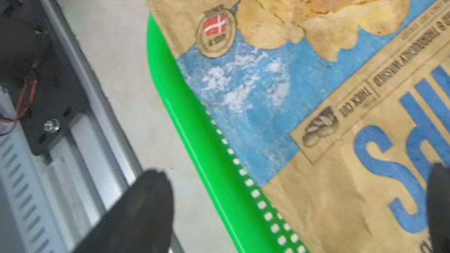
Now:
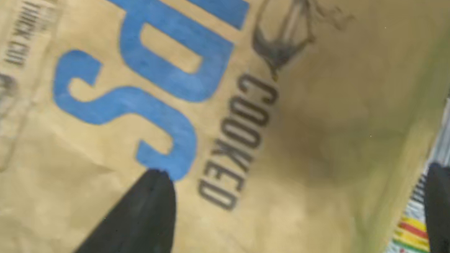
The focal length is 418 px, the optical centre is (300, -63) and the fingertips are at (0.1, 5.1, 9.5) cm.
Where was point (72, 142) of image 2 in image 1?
[351, 172]
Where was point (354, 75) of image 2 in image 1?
out of view
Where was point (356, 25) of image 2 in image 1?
out of view
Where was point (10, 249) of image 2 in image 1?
[301, 208]
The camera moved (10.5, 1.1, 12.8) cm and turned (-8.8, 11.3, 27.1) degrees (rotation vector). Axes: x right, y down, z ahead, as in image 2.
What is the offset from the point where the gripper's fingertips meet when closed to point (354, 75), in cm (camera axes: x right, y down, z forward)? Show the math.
In image 1: out of view, so can't triangulate
Depth by eye ≈ 11.4 cm
Right of the camera ≈ 1.5 cm
Down from the camera ≈ 3.5 cm
From the fingertips = (right, down, depth) - fingertips = (1.5, 3.5, 11.4) - (0.1, 5.1, 9.5) = (1.4, -1.6, 1.9) cm
Is that point where the fingertips would close? no
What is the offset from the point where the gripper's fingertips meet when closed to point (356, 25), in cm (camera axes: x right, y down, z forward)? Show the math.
In image 1: out of view, so can't triangulate
Depth by eye ≈ 11.3 cm
Right of the camera ≈ 1.5 cm
Down from the camera ≈ 2.2 cm
From the fingertips = (right, down, depth) - fingertips = (1.5, 2.2, 11.3) - (0.1, 5.1, 9.5) = (1.4, -2.9, 1.8) cm
Is that point where the fingertips would close? no
